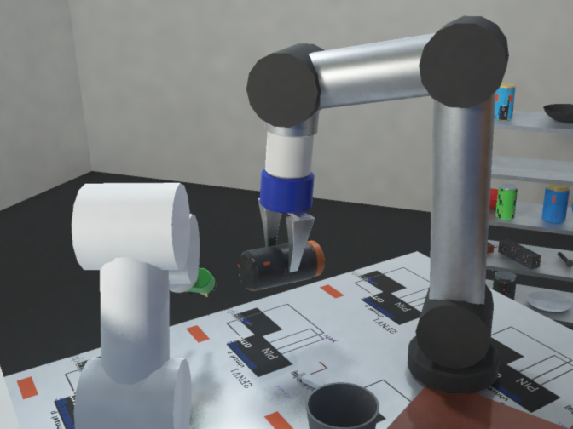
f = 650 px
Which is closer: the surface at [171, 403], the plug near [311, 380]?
The surface at [171, 403], by the look of it.
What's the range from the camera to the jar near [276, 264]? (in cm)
The camera is 102.8 cm from the jar near [276, 264].
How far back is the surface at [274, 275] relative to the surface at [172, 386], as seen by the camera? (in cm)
Just about 33.8 cm.
